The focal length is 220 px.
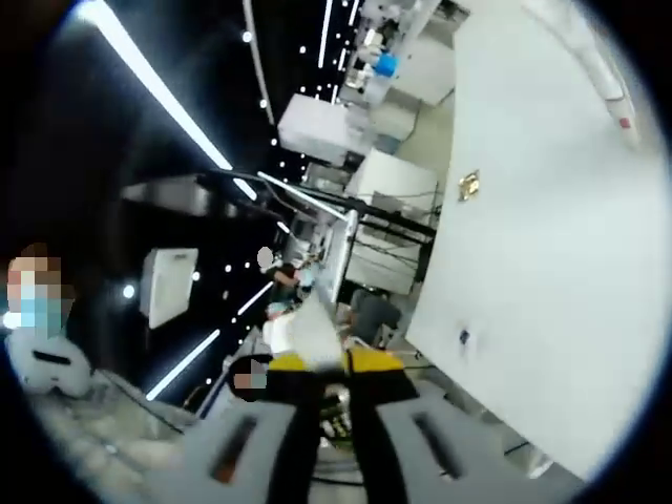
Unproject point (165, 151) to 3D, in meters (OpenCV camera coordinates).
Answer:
(-1.803, -1.041, 1.636)

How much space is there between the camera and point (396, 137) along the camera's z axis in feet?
10.620

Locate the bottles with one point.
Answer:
(604, 84)

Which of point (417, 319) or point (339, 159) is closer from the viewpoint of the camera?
point (417, 319)

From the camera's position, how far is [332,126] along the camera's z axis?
3.834 m

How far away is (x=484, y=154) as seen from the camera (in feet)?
1.092

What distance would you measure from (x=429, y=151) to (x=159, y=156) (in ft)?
9.900

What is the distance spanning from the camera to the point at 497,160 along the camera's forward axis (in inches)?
11.52

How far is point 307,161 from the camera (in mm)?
5046

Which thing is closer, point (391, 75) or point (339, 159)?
point (391, 75)

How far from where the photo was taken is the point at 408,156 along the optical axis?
2911 millimetres

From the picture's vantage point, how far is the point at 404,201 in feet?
6.137

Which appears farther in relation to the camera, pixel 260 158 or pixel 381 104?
pixel 260 158

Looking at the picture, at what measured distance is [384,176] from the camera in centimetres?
182.4

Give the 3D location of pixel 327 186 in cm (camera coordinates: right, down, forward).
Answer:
(-20.5, -153.3, 516.4)

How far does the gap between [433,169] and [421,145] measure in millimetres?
736

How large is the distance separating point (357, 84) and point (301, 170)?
2.494 meters

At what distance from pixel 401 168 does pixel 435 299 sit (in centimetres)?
173.1
